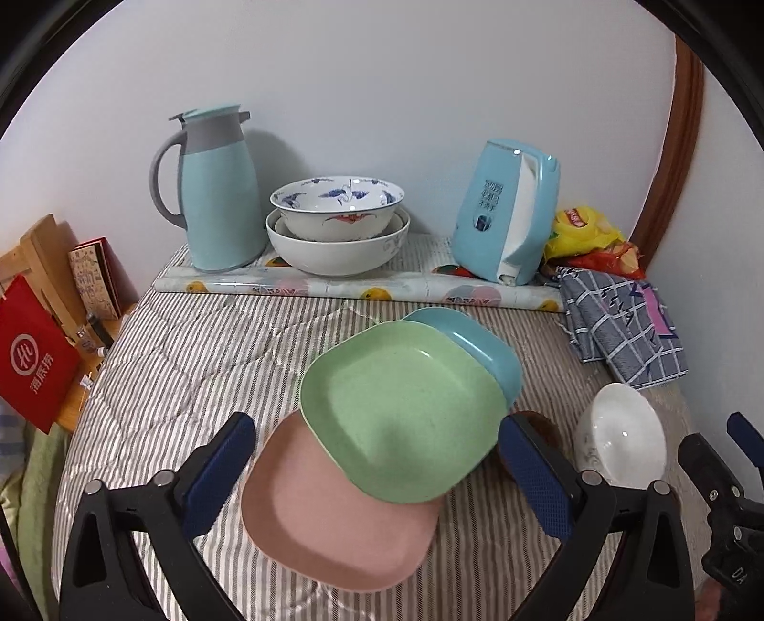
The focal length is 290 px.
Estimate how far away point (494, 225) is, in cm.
35.0
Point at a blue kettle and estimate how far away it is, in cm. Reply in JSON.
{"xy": [506, 215], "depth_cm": 33.2}
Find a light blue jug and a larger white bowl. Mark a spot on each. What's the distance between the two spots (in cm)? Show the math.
Light blue jug: at (215, 191), depth ≈ 31.0 cm
Larger white bowl: at (334, 251), depth ≈ 31.3 cm
Difference in the image plane ≈ 19.0 cm
Depth difference = 31.3 - 31.0 = 0.3 cm
Straight-line distance = √(difference in the image plane² + depth difference²) = √(19.0² + 0.3²) = 19.0 cm
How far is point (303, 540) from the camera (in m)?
0.178
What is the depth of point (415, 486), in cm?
17.7
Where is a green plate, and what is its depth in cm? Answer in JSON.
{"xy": [406, 411], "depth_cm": 23.4}
